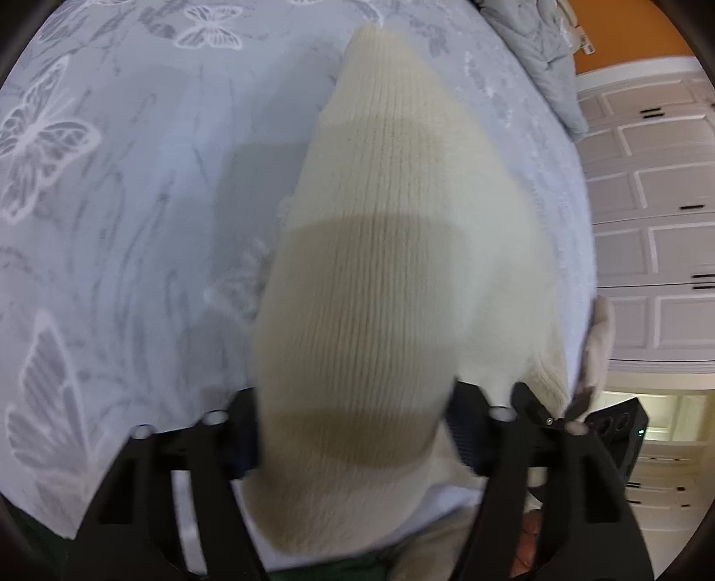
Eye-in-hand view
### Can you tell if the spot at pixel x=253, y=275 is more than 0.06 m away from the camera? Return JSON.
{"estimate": true}

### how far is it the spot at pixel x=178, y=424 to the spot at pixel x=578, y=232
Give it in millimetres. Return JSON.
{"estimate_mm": 872}

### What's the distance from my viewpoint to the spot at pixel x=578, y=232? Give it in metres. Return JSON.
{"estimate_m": 0.565}

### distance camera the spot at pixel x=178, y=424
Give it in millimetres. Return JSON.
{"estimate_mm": 102}

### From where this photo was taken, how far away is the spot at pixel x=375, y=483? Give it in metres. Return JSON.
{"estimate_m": 0.082}

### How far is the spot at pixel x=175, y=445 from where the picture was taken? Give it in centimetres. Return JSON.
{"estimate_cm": 6.3}

